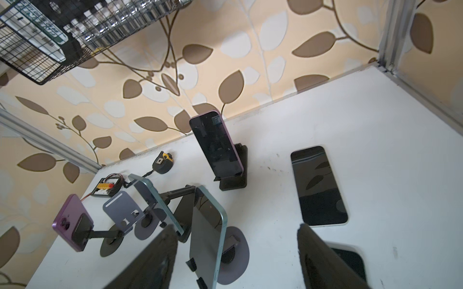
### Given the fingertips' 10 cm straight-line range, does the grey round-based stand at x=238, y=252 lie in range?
No.

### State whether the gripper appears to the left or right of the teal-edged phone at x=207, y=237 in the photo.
Right.

